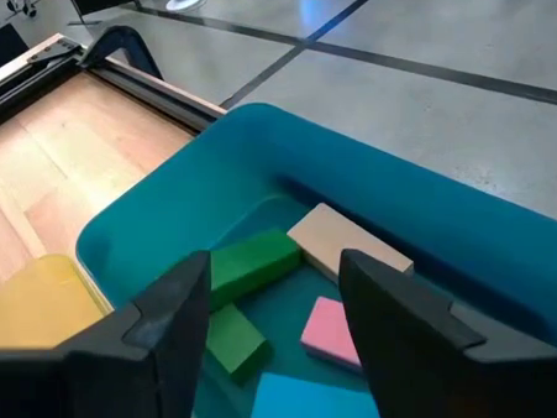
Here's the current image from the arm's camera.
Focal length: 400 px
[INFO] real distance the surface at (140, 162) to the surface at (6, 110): 264 mm
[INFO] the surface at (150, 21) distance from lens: 2964 mm
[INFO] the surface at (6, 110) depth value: 457 mm
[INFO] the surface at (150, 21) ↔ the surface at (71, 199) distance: 3114 mm
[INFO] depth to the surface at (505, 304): 177 mm
